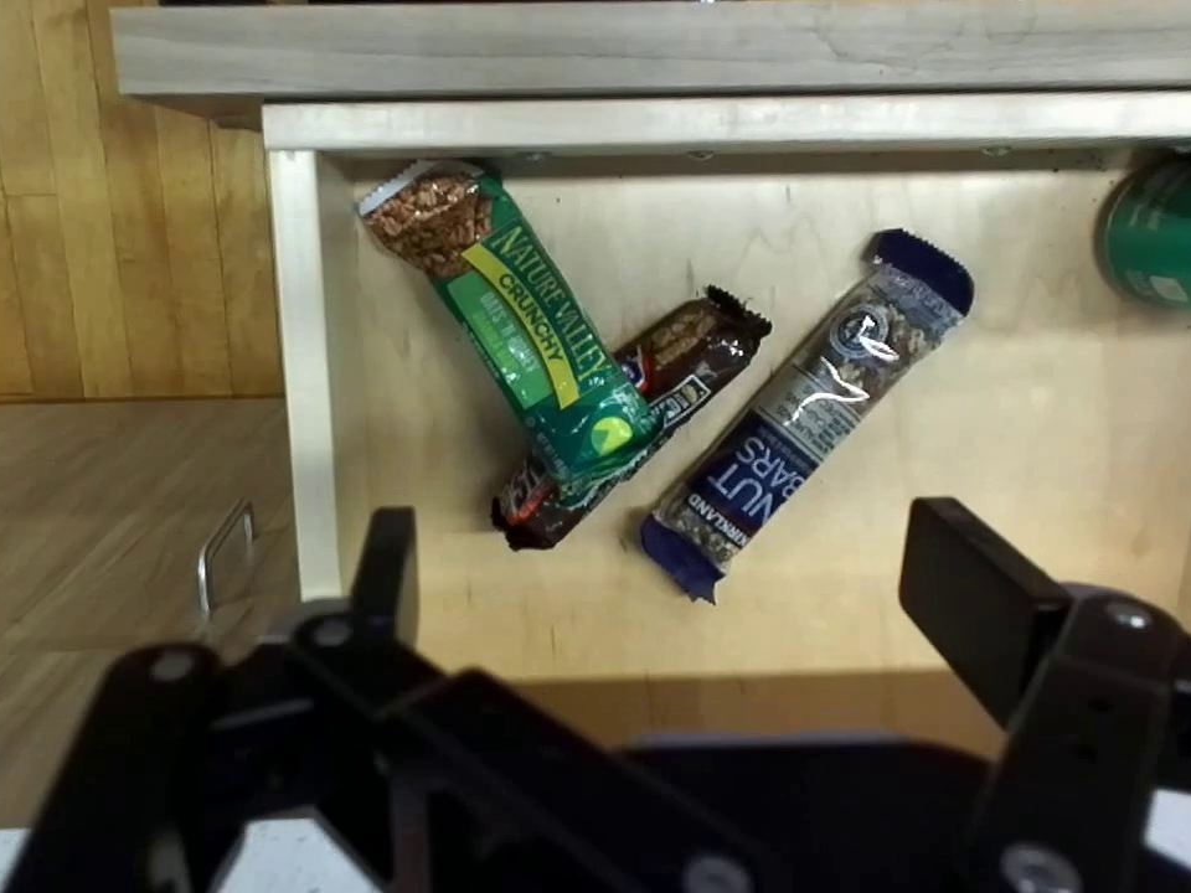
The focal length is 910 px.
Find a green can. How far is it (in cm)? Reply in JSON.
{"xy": [1185, 237], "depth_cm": 30.8}
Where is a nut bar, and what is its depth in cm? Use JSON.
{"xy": [898, 311], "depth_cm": 34.4}
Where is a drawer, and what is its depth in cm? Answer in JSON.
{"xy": [1058, 423], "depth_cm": 37.2}
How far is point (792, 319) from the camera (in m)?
0.358
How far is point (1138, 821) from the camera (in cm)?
7.6
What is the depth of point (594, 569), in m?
0.379
